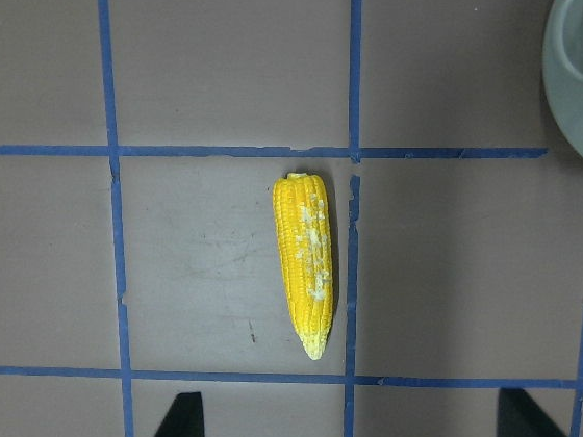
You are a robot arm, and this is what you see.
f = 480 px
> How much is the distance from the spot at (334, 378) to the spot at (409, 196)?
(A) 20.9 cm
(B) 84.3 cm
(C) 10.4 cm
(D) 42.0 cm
(A)
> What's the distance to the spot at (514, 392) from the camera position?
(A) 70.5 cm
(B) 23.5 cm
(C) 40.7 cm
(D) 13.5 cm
(D)
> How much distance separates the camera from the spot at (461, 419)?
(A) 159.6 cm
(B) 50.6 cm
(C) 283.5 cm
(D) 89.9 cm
(B)
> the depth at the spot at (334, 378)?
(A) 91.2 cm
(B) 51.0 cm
(B)
